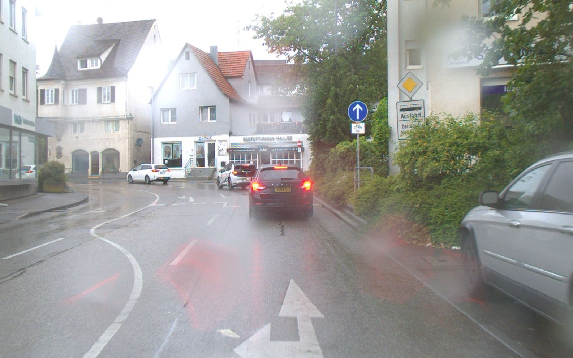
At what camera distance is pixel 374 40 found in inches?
1331

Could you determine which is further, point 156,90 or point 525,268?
point 156,90

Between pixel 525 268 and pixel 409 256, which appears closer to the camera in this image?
pixel 525 268

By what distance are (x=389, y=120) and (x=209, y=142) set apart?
1203 inches

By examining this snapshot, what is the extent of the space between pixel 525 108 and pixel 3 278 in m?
8.75

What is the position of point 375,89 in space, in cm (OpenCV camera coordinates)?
(485, -466, 3187)

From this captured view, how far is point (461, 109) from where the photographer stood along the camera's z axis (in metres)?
15.3

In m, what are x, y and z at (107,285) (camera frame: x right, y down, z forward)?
(-2.30, 1.31, 7.48)

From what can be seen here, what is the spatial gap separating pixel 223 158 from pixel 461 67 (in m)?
37.3

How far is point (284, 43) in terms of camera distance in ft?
106

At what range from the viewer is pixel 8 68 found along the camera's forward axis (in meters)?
25.2

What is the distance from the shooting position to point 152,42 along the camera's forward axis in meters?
59.1

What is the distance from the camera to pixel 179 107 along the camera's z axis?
52296mm

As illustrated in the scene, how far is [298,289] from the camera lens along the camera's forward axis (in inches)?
289

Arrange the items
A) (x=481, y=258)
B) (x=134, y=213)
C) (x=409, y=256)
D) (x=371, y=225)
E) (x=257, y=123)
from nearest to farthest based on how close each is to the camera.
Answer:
(x=481, y=258) < (x=409, y=256) < (x=371, y=225) < (x=134, y=213) < (x=257, y=123)

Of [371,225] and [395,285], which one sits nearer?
[395,285]

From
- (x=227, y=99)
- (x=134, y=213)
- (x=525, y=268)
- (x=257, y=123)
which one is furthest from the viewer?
(x=257, y=123)

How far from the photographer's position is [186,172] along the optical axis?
52212 mm

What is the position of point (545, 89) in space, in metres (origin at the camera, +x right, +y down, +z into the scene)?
(3.88, -1.28, 8.83)

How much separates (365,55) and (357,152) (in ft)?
48.8

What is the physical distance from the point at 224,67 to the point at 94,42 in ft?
47.2

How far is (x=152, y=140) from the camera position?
175 feet

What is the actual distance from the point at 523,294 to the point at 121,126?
5249 centimetres
